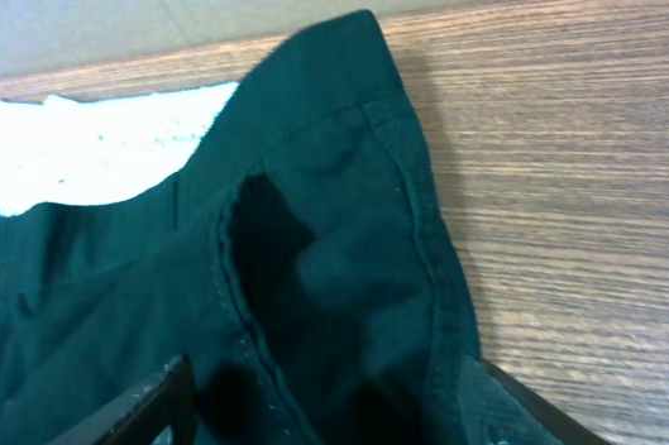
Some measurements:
To line up with the dark cloth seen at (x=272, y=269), the gripper must shift left.
